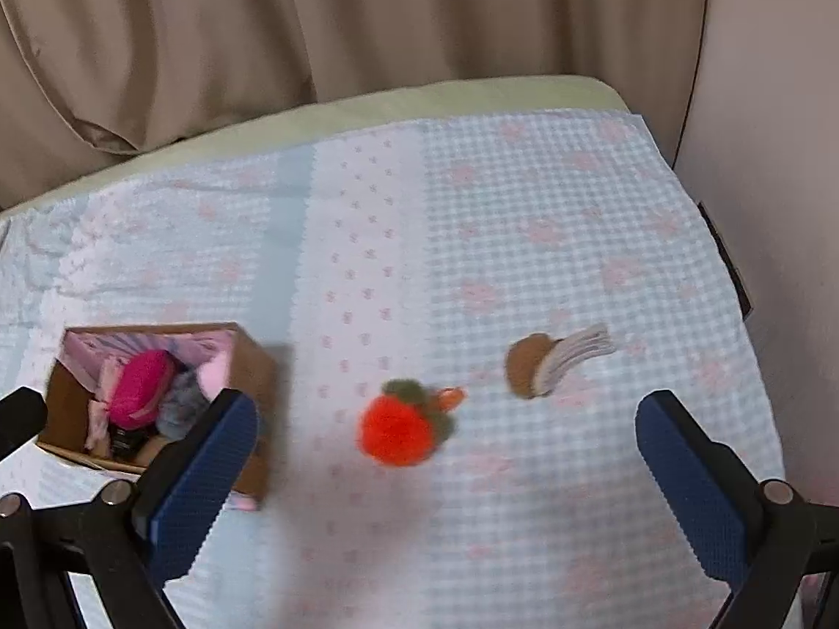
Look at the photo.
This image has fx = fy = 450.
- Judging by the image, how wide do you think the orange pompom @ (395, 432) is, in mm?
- The breadth of the orange pompom @ (395, 432) is about 74 millimeters.
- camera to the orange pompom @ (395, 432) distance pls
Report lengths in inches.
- The camera is separated from the orange pompom @ (395, 432) by 15 inches.
